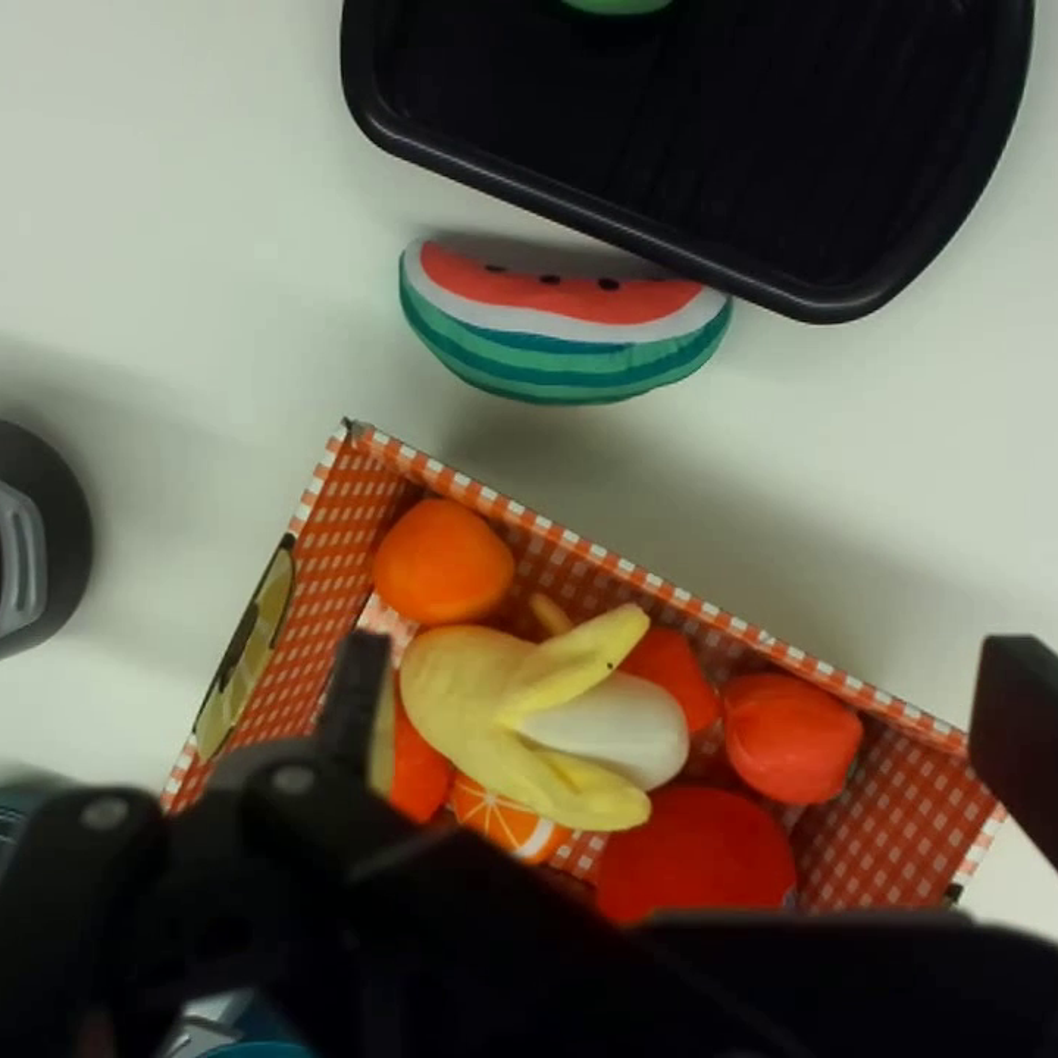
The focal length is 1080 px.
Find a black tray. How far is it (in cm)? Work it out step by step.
Pixel: (763, 137)
Edges: (415, 161), (995, 161)
Span in the image = 995 − 415 = 580 px
Actual span ≈ 21.9 cm
Depth = focal length × actual span ÷ span in the image = 1080 × 21.9 ÷ 580 = 40.8 cm
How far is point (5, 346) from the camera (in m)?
0.497
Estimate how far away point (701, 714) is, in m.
0.413
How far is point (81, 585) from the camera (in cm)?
48.2
